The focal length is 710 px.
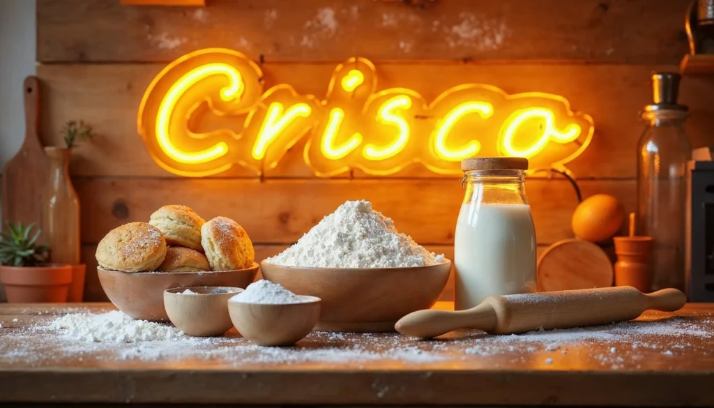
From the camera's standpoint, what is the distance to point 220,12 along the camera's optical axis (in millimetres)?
2014

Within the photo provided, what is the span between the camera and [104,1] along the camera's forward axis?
2025 millimetres

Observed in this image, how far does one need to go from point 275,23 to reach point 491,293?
1118 millimetres

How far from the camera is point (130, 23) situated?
6.64ft

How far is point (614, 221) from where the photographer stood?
1872 millimetres

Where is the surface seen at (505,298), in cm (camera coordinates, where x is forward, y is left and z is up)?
(114, -24, -15)

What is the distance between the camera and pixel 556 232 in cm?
200

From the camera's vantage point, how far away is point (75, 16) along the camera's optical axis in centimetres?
203

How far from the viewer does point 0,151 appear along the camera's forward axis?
2.06 meters

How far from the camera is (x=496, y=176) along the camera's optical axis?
4.17ft

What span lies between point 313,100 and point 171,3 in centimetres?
48

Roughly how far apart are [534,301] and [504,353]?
0.56ft

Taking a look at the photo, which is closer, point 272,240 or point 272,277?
point 272,277

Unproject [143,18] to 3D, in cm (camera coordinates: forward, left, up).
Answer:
(202, 61, 53)

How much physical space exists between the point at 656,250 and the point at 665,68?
20.6 inches

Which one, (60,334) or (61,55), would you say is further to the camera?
(61,55)

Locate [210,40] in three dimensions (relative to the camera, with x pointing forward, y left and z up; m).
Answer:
(2.01, 0.42, 0.47)

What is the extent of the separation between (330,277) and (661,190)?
3.63ft

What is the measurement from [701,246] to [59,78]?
179cm

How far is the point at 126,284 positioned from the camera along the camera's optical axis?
4.03 feet

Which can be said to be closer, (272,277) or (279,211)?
(272,277)
